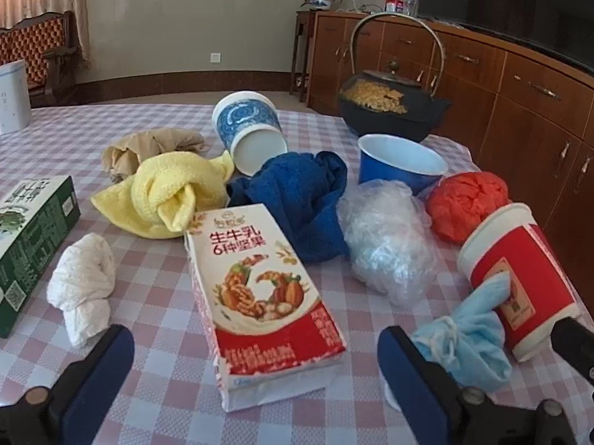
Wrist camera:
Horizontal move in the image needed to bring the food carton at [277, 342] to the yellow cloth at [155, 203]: left.
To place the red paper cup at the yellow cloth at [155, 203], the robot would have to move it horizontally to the left in the image.
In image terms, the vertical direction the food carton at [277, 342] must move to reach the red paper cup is up.
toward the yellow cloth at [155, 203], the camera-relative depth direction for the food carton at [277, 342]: farther
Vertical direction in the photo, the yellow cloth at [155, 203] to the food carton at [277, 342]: down.
